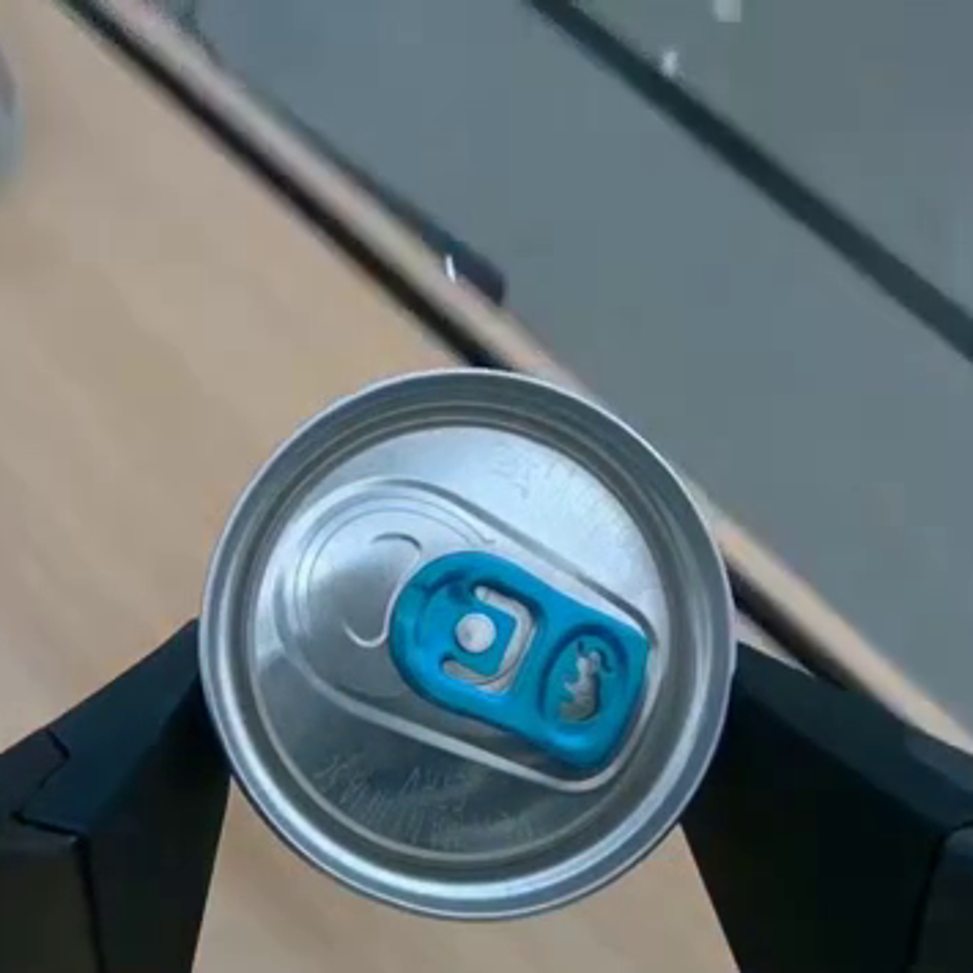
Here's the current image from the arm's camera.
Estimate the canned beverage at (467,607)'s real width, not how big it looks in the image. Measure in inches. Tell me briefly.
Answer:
Close to 2.1 inches.
